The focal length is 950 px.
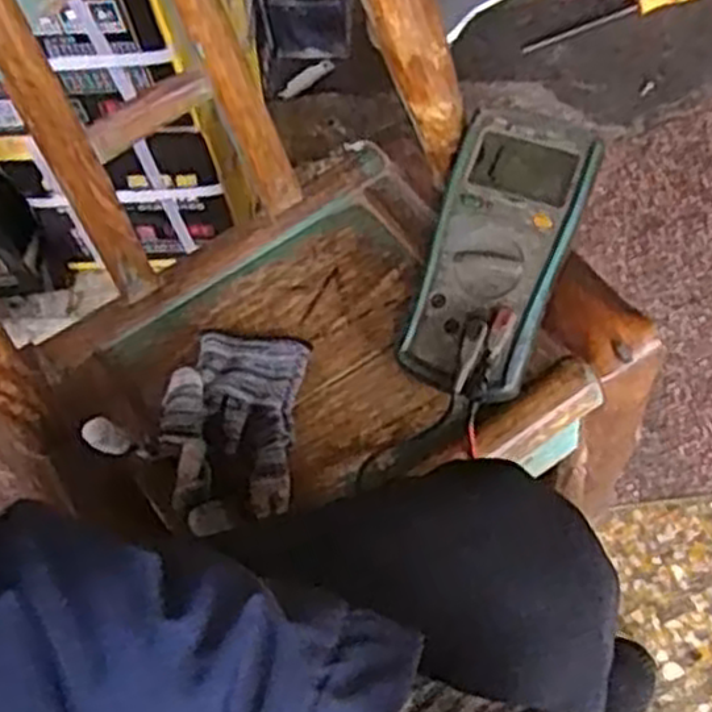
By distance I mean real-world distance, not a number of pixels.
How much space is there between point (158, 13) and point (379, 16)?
0.258 metres

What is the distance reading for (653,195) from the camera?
3.483ft

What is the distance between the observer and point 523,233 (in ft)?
1.944

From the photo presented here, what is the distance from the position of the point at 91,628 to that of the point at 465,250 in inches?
14.89

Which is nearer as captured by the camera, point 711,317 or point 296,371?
point 296,371

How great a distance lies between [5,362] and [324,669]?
0.338m

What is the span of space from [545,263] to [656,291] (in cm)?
45.7

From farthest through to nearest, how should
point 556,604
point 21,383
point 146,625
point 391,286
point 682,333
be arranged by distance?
point 682,333
point 391,286
point 21,383
point 556,604
point 146,625

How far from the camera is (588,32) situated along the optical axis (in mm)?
1176

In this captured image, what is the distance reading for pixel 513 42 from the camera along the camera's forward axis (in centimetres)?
118.2

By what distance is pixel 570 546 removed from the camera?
0.387m

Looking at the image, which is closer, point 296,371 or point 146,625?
point 146,625

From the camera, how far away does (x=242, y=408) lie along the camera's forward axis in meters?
0.601

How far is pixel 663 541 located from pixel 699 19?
26.99 inches

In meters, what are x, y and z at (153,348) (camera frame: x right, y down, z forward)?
(-0.134, -0.004, 0.655)

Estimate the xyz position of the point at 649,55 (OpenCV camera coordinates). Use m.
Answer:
(0.355, -0.359, 1.152)

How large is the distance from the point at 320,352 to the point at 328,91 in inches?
23.70

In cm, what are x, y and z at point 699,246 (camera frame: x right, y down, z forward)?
(37.6, -11.9, 102.4)

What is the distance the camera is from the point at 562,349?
618 mm

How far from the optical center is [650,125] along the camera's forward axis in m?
1.111

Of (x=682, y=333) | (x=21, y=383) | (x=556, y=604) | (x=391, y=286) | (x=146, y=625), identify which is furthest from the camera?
(x=682, y=333)

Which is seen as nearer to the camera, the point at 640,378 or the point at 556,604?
the point at 556,604

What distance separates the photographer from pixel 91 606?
11.52 inches
